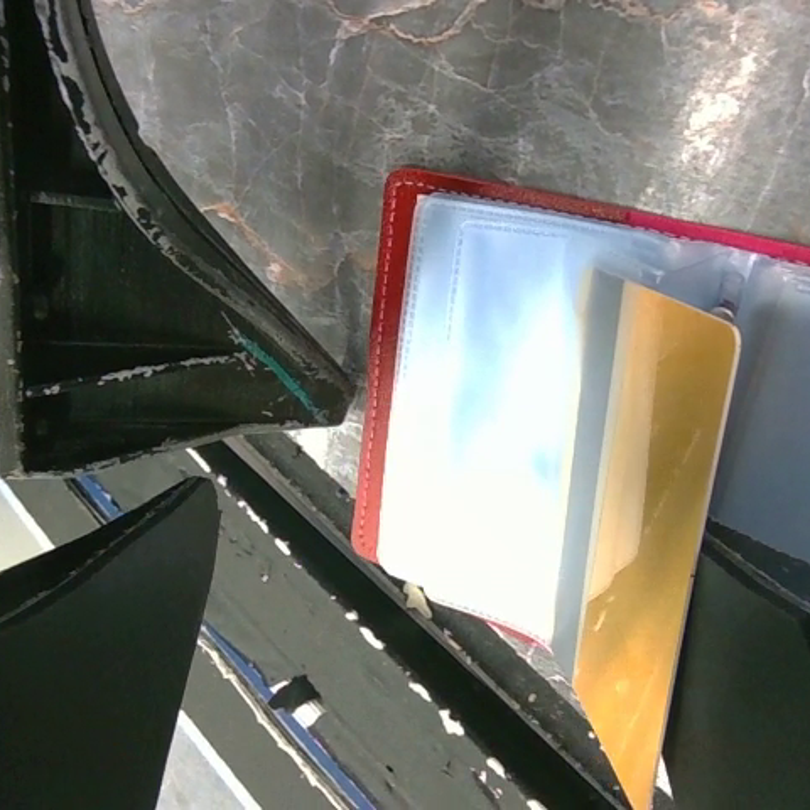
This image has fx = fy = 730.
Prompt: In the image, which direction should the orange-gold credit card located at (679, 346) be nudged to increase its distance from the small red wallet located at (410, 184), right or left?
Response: Right.

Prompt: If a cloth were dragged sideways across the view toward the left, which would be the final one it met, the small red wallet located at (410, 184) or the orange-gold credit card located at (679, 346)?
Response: The small red wallet.

